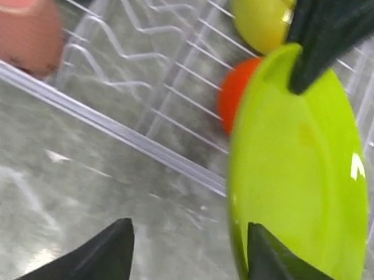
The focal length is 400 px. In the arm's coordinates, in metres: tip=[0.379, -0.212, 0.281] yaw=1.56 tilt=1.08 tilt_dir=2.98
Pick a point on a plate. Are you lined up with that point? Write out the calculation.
Plate: at (303, 162)
Where the gripper would land, going straight down: (127, 245)
Offset right in the picture ~ 0.076 m
Offset up in the picture ~ 0.043 m
Picture right, in the arm's axes = (cos(yaw), sin(yaw)) = (cos(1.56), sin(1.56)) = (0.011, 1.000)
Picture up, in the arm's axes = (-sin(yaw), cos(yaw)) = (-1.000, 0.011)
Move = offset right * picture right + offset up * picture up = 0.076 * (0.011, 1.000) + 0.043 * (-1.000, 0.011) = (-0.042, 0.076) m
Goal = tip + move = (0.379, -0.212) + (-0.042, 0.076) = (0.337, -0.136) m
Length of the move = sqrt((-0.042)**2 + 0.076**2) = 0.087 m
Lined up (within 0.02 m)? 0.087 >= 0.02, so no
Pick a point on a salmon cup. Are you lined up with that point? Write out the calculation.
Salmon cup: at (20, 30)
Where the gripper would land, going straight down: (127, 245)
Offset right in the picture ~ -0.100 m
Offset up in the picture ~ 0.160 m
Picture right, in the arm's axes = (cos(yaw), sin(yaw)) = (cos(1.56), sin(1.56)) = (0.011, 1.000)
Picture up, in the arm's axes = (-sin(yaw), cos(yaw)) = (-1.000, 0.011)
Move = offset right * picture right + offset up * picture up = -0.100 * (0.011, 1.000) + 0.160 * (-1.000, 0.011) = (-0.161, -0.098) m
Goal = tip + move = (0.379, -0.212) + (-0.161, -0.098) = (0.218, -0.310) m
Length of the move = sqrt((-0.161)**2 + (-0.098)**2) = 0.188 m
Lined up (within 0.02 m)? 0.188 >= 0.02, so no
